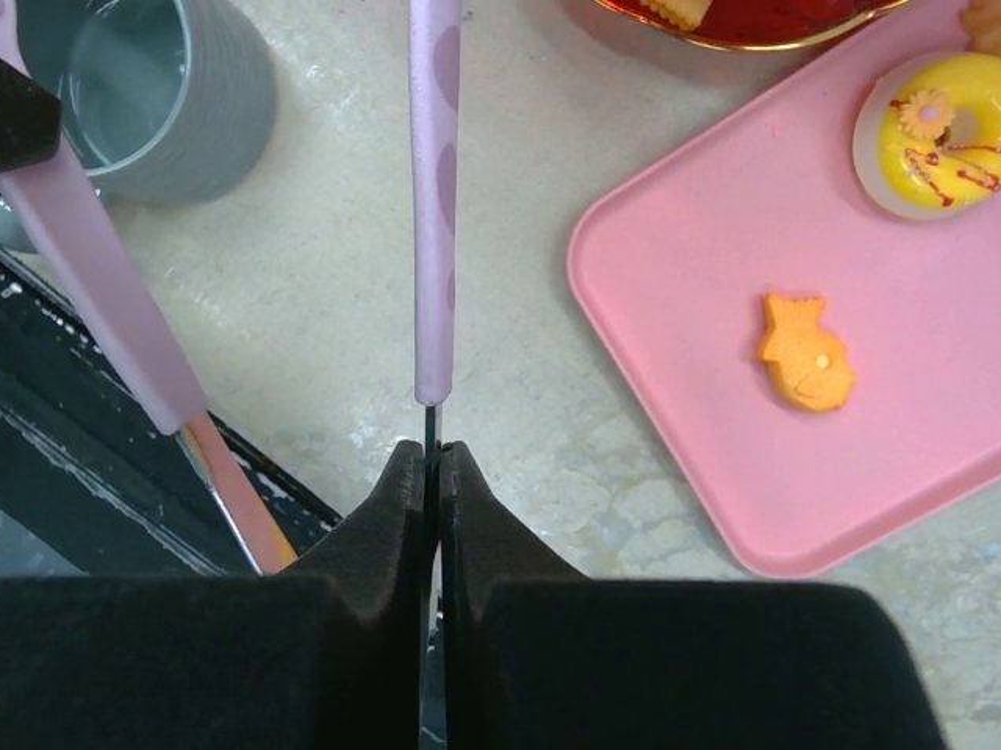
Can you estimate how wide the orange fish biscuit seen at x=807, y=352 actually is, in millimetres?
35 millimetres
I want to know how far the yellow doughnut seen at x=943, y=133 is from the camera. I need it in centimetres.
28.3 centimetres
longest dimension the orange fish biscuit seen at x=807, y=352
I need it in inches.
2.4 inches
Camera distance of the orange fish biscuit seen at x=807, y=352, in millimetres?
316 millimetres
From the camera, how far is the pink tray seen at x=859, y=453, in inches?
13.4 inches
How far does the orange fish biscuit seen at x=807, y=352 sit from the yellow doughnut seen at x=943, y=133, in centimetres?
10.5 centimetres
